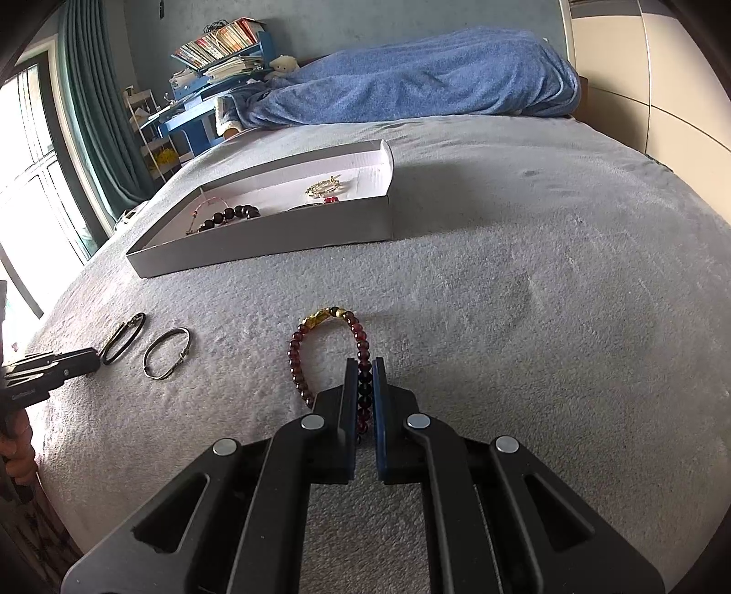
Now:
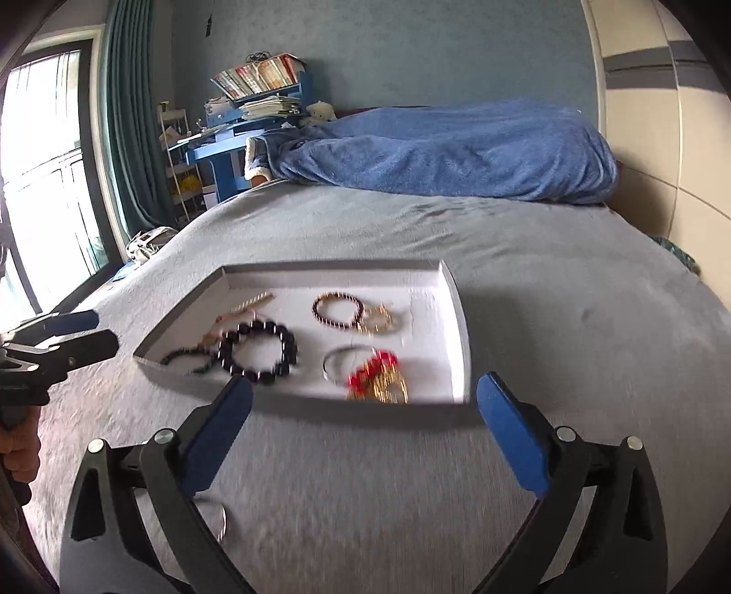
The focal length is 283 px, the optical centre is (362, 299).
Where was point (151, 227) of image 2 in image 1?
[135, 204]
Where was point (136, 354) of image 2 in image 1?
[129, 253]
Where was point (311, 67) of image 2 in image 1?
[269, 26]
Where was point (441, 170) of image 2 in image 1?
[401, 95]
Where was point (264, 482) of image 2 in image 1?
[224, 302]
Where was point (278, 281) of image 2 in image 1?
[248, 186]
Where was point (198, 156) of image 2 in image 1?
[170, 127]
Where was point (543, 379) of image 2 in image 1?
[478, 207]
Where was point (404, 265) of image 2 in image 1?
[350, 149]
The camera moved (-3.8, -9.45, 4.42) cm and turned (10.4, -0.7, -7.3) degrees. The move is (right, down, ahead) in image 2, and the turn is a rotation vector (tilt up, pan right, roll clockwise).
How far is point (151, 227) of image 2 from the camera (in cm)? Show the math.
Match in image 1: (135, 204)
Lens distortion: too large to triangulate
Estimated depth ≈ 151.1 cm
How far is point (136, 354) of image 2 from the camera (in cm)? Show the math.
Match in image 1: (129, 253)
Lens distortion: too large to triangulate
Estimated depth ≈ 20.4 cm
